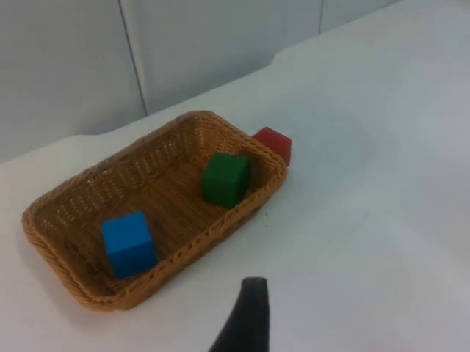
Prompt: Would a 8 cm slot accommodate the blue cube at (126, 234) widthwise?
Response: Yes.

Prompt: Depth of the green cube at (225, 175) from the viewer? Measure in cm. No need to be exact.
Response: 56

Prompt: Find the distance between the blue cube at (126, 234) and the camera. Measure in cm. No need to be exact.
Response: 51

